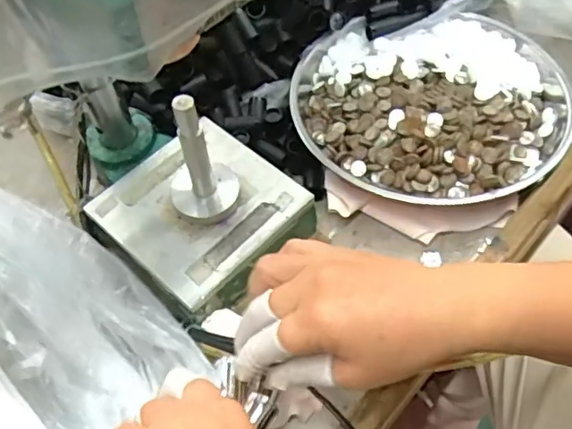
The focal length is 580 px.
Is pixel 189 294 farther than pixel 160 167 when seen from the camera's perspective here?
No

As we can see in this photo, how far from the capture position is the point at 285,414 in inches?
14.77

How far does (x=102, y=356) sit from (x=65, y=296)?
1.81 inches

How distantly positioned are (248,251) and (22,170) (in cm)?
25.0

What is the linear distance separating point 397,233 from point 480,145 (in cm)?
9.5

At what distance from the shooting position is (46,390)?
0.35 metres

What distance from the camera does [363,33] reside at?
1.767 feet

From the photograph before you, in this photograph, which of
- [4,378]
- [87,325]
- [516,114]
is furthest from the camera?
[516,114]

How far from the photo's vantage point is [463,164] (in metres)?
0.44

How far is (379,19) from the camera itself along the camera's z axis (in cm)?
52.4

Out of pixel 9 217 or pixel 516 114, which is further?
pixel 516 114

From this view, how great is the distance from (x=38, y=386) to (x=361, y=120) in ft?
1.00

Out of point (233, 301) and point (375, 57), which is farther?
point (375, 57)

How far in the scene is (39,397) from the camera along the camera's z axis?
345 millimetres

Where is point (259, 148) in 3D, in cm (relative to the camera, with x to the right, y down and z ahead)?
(-2.3, -5.6, 49.3)

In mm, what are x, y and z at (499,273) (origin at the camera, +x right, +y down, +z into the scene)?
(118, 33, 320)

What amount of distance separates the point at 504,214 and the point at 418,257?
74 mm

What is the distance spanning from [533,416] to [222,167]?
1.073ft

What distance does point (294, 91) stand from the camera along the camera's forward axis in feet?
1.59

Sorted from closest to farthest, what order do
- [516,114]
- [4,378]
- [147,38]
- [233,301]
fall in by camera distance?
[147,38]
[4,378]
[233,301]
[516,114]

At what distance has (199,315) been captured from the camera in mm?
396

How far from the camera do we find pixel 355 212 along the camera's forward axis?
1.515 ft

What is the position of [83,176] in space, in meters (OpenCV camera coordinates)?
(-0.159, -0.030, 0.452)
